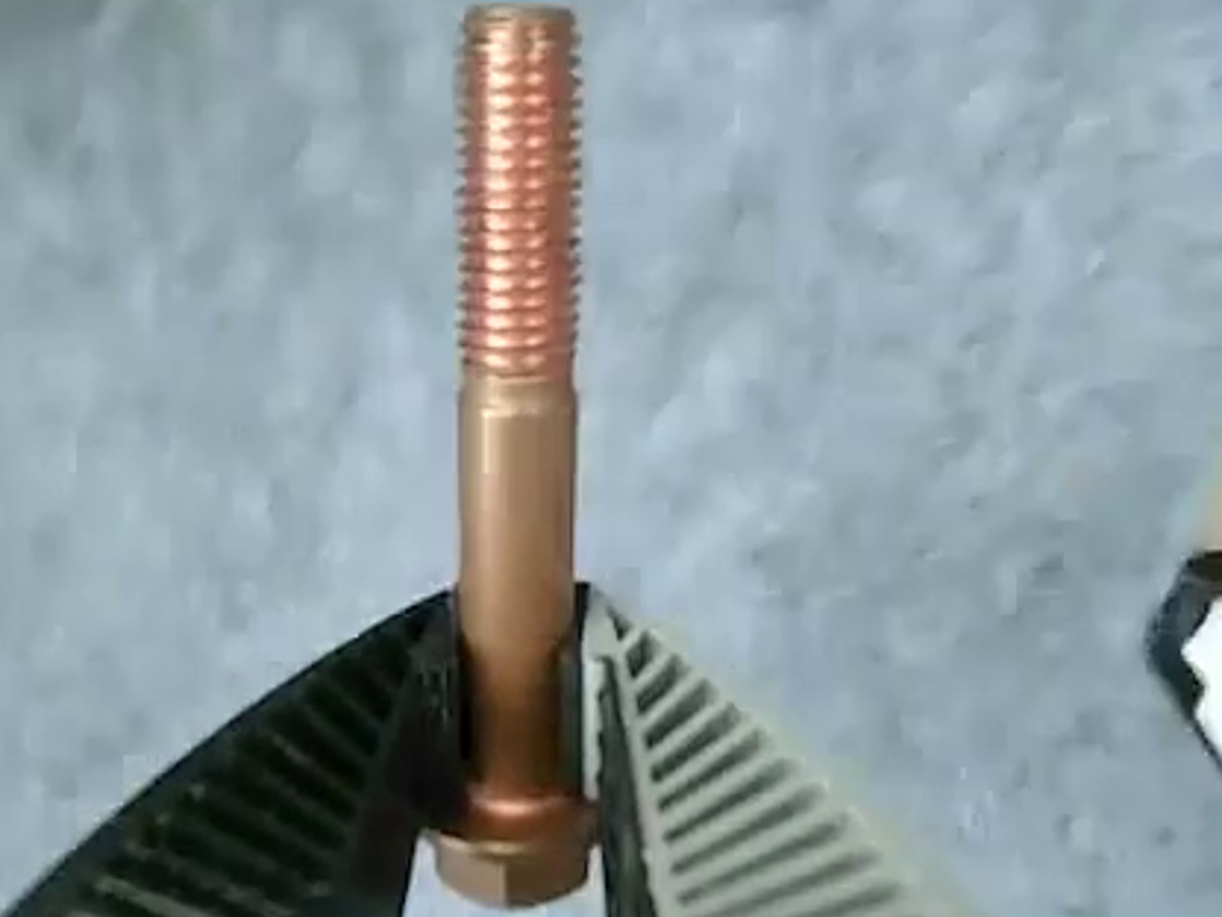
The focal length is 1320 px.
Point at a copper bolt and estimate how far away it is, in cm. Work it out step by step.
Position in the image: (518, 850)
Edges: (514, 7), (514, 903)
Apparent size = 903 - 7 = 896 px
True size ≈ 7.5 cm
Depth = focal length · true size / apparent size = 1320 · 7.5 / 896 = 11.0 cm
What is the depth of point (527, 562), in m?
0.117
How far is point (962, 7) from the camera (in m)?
0.168
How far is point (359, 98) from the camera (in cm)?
17.3
